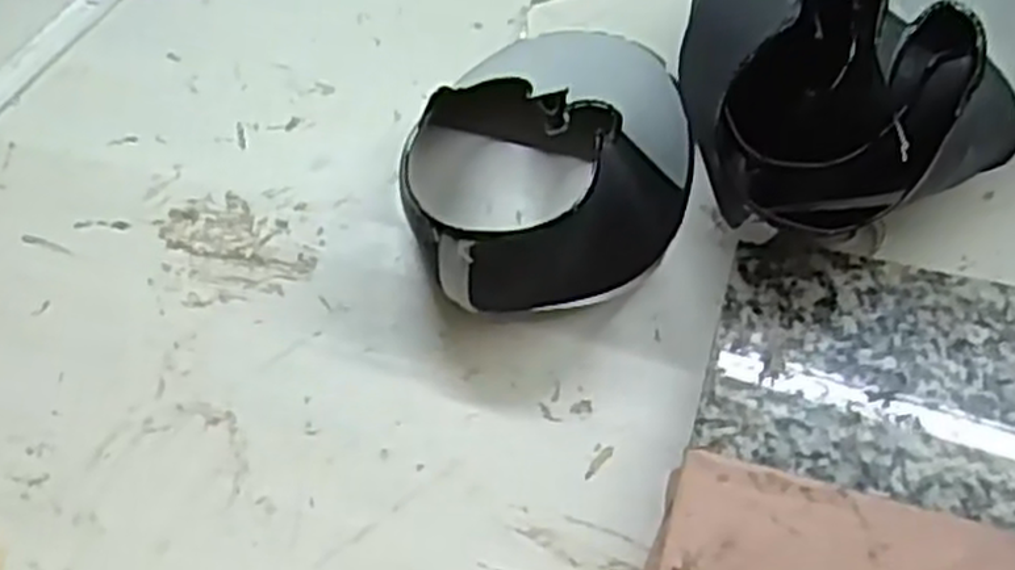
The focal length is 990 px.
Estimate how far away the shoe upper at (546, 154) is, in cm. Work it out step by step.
Opposite edges: (399, 170), (693, 170)
Physical size ≈ 15.6 cm
Size in the image = 693 - 399 = 294 px
Distance = focal length × physical size / size in the image = 990 × 15.6 / 294 = 52.5 cm
